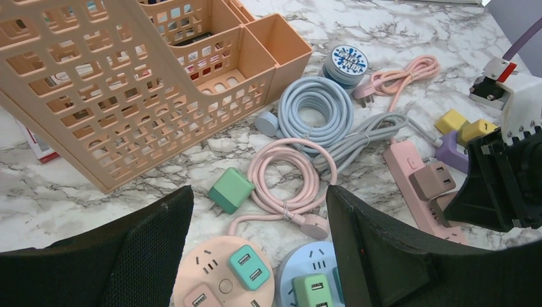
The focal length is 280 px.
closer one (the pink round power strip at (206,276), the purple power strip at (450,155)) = The pink round power strip
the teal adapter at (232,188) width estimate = 4.1 cm
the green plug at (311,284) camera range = 27.2 cm
